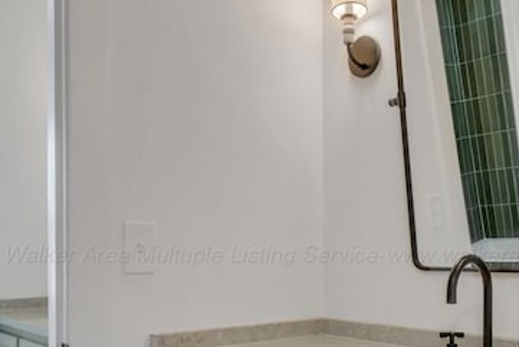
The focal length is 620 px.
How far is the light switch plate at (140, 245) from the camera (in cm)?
156.9
